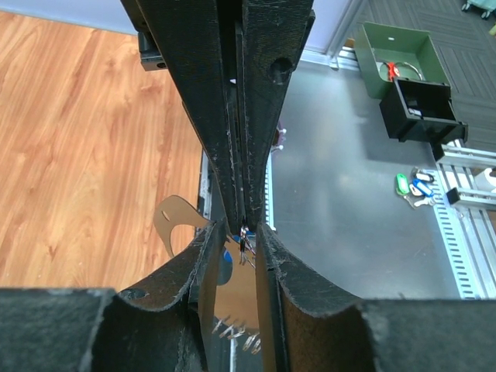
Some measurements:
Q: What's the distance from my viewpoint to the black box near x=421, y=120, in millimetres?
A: About 683 mm.
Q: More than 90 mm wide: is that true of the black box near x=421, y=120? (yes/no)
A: yes
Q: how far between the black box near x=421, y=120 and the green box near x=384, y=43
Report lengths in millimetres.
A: It comes to 317 mm.
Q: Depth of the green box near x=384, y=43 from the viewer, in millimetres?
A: The camera is 882 mm from the green box near x=384, y=43.
